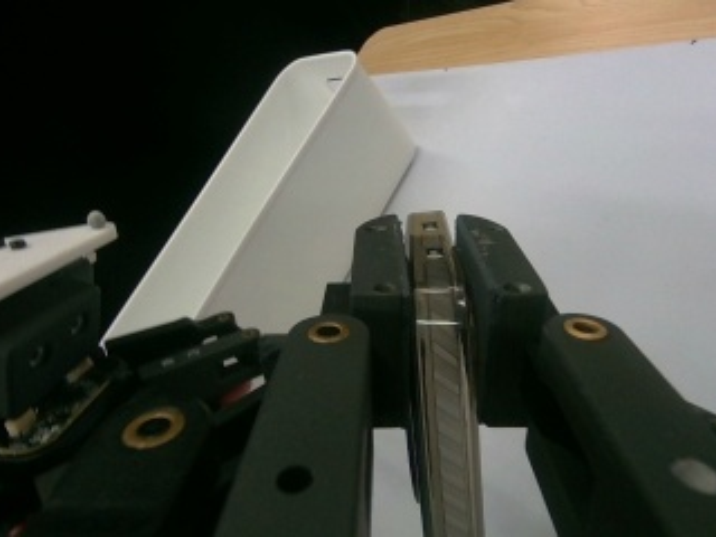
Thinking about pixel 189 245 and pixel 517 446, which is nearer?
pixel 517 446

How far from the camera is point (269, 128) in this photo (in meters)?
0.399

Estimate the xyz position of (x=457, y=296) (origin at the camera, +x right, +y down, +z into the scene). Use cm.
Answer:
(1.9, 0.5, 9.1)

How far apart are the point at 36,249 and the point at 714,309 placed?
0.271 m

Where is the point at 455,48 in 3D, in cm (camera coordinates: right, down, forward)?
(9.7, -21.9, 47.6)

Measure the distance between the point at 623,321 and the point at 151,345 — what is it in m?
0.217

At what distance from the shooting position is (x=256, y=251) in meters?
0.311

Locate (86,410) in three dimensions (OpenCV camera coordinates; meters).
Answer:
(-0.092, 0.049, 0.172)

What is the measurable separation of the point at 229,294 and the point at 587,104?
0.262 m

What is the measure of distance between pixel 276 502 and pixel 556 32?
0.449 m

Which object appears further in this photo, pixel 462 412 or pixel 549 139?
pixel 549 139

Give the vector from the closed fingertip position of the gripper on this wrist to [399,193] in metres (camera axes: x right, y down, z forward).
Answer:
(0.016, -0.066, 0.275)

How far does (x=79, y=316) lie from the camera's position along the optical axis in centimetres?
18.1

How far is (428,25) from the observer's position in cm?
53.0

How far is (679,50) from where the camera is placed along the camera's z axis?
28.5cm

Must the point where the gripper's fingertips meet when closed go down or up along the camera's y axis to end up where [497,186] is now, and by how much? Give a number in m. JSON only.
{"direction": "up", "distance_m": 0.062}

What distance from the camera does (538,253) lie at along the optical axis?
0.280 metres

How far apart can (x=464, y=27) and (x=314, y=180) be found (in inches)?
10.88

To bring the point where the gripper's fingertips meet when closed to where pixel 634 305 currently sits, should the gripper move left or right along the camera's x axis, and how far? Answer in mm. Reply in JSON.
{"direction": "right", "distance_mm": 119}

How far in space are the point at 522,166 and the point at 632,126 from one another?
2.73 inches

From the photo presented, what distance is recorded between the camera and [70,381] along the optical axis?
184 millimetres

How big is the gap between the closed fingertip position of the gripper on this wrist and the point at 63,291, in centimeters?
13.7

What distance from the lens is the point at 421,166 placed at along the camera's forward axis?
1.270ft

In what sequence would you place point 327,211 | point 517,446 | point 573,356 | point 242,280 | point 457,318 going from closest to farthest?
point 573,356 → point 457,318 → point 517,446 → point 242,280 → point 327,211

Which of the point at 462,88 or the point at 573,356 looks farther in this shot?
the point at 462,88

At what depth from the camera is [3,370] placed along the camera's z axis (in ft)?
0.498

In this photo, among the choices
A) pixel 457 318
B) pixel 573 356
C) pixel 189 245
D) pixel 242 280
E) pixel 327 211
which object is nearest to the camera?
pixel 573 356
